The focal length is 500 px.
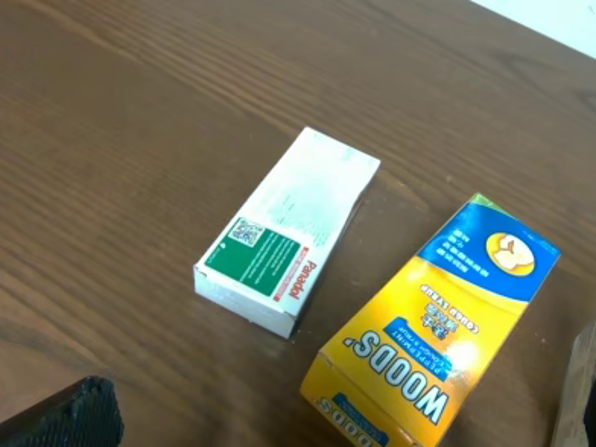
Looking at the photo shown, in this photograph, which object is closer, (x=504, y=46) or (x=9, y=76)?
(x=9, y=76)

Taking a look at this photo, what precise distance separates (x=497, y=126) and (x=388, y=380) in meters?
0.274

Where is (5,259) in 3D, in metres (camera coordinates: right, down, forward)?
(-0.134, 0.017, 0.239)

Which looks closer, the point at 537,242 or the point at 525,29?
the point at 537,242

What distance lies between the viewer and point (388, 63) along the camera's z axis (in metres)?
0.415

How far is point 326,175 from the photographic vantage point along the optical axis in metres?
0.276

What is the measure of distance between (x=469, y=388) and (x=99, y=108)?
10.37 inches

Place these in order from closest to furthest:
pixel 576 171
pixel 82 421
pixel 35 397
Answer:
pixel 82 421 < pixel 35 397 < pixel 576 171

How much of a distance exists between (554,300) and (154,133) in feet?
0.864

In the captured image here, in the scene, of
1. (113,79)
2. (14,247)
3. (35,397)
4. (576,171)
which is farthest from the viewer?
(576,171)

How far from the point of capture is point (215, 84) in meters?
0.351

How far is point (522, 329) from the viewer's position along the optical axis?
0.268 m

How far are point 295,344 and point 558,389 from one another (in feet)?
0.464

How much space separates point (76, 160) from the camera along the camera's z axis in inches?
11.19

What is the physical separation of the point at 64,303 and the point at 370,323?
0.450 ft

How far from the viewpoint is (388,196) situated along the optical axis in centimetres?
31.4

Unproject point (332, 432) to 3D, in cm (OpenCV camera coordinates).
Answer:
(1.5, 9.2, 21.5)

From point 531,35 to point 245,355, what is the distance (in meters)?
0.471

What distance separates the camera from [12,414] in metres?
0.199

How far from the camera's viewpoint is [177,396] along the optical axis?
214 mm

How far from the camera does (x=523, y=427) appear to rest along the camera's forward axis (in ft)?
0.757

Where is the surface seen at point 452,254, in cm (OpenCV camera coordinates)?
(7.6, 1.5, 23.6)

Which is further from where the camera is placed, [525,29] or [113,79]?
[525,29]
